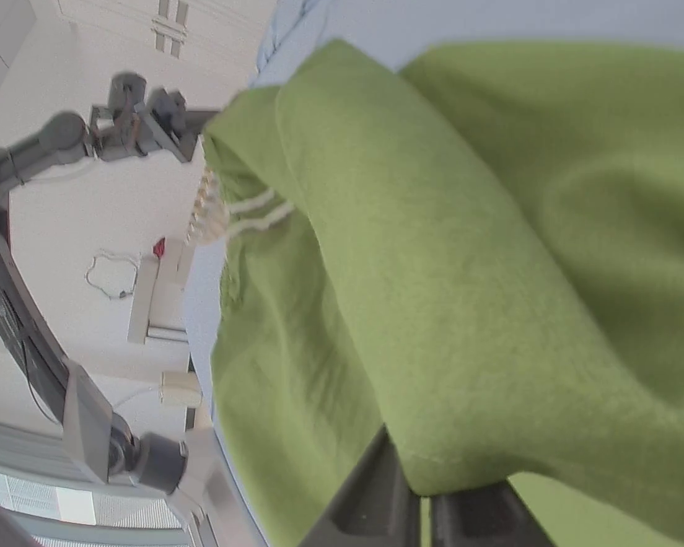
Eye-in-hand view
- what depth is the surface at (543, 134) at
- 10cm.
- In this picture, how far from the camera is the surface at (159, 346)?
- 324cm.
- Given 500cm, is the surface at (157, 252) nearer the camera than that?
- Yes.
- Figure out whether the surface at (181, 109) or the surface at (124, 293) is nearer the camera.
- The surface at (181, 109).
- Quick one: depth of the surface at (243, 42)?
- 166cm.
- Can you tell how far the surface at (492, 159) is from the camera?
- 11cm.
